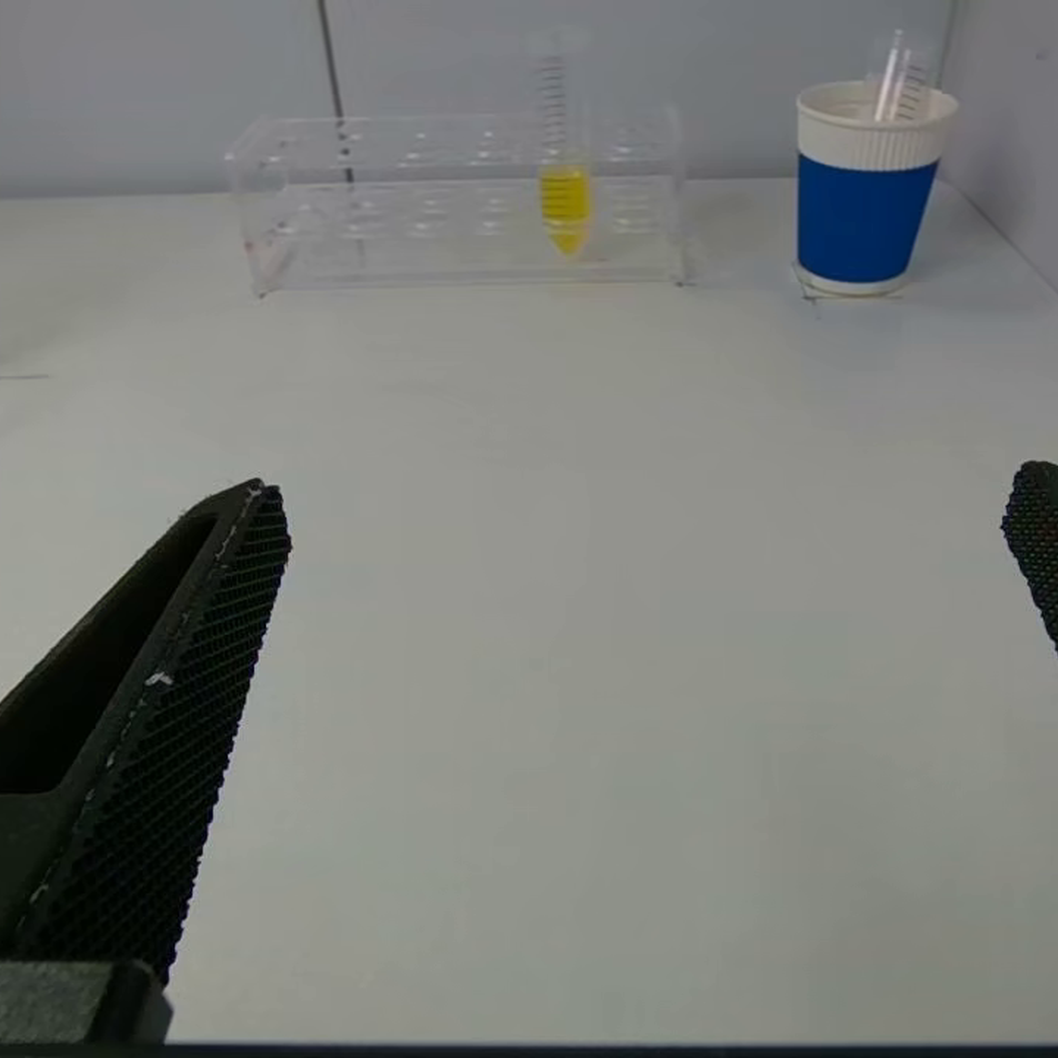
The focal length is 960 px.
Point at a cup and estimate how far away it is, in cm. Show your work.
Pixel: (869, 159)
Edges: (877, 121), (877, 293)
Size in the image = 293 - 121 = 172 px
Actual size ≈ 8.7 cm
Distance = focal length × actual size / size in the image = 960 × 8.7 / 172 = 48.6 cm
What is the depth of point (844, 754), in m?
0.26
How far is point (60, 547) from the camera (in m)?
0.35
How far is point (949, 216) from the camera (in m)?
0.58
